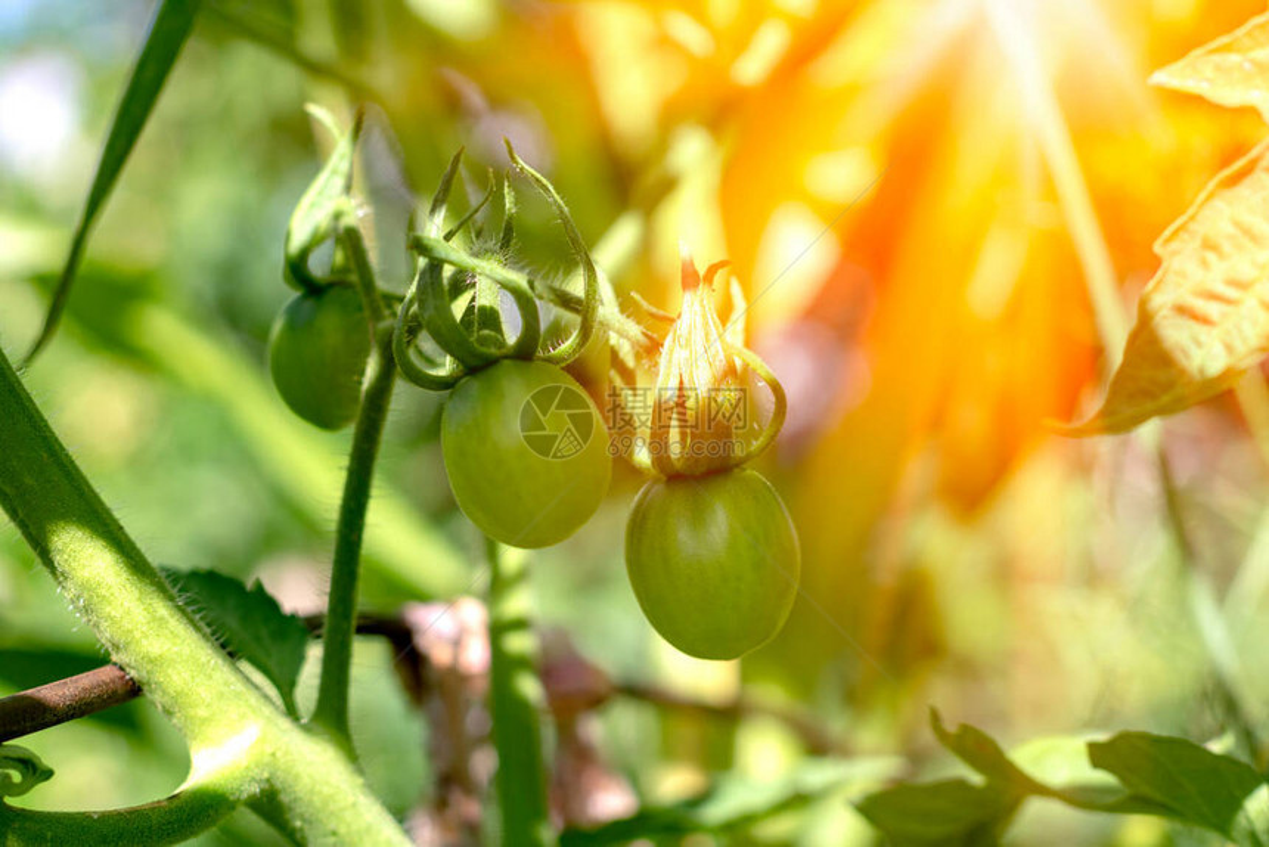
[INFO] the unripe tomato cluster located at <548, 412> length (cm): 7.7
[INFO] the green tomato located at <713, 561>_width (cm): 2.1
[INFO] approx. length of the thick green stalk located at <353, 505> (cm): 7.1
